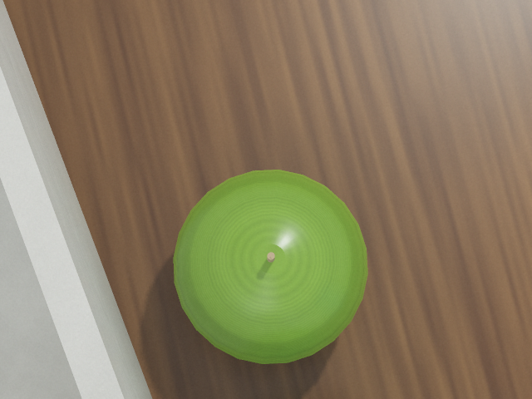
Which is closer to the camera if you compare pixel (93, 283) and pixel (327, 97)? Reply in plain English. That's pixel (93, 283).
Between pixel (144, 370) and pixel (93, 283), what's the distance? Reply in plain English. Roughly 8.0 centimeters in a straight line.
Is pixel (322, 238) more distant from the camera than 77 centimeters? No.
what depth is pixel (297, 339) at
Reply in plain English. 53.4 centimeters or so.
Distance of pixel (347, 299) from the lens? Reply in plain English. Approximately 53.7 centimeters.
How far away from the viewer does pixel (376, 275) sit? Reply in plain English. Pixel (376, 275) sits about 58.8 centimeters away.
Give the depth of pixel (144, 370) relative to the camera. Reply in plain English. 58.4 centimeters or so.
